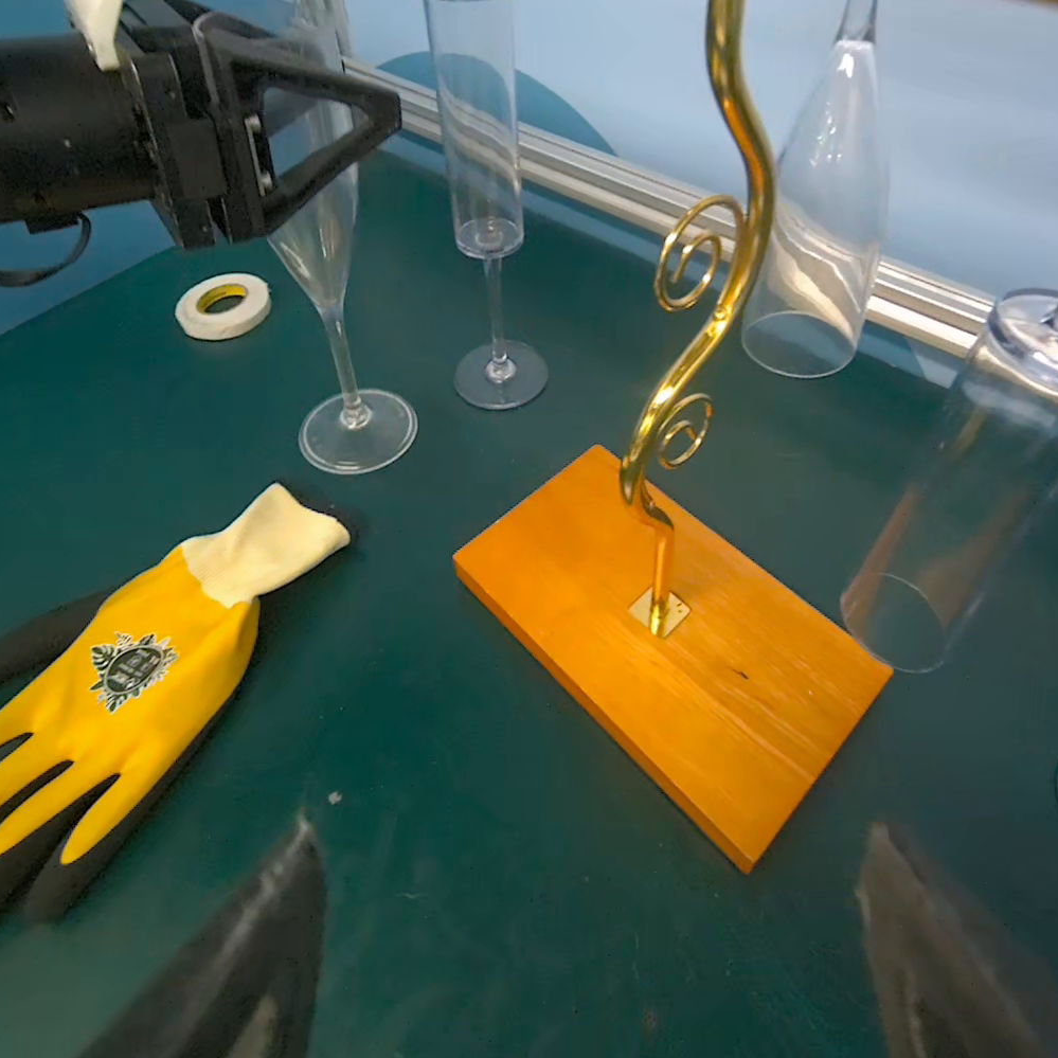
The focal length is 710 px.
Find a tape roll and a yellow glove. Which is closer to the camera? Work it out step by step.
Tape roll: at (208, 325), depth ≈ 58.6 cm
Yellow glove: at (102, 727), depth ≈ 34.3 cm
Compare the depths: 34.3 < 58.6
Answer: yellow glove
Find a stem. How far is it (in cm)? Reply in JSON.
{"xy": [498, 334], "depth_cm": 52.4}
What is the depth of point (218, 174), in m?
0.26
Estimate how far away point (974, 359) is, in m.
0.22
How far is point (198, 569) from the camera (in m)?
0.40
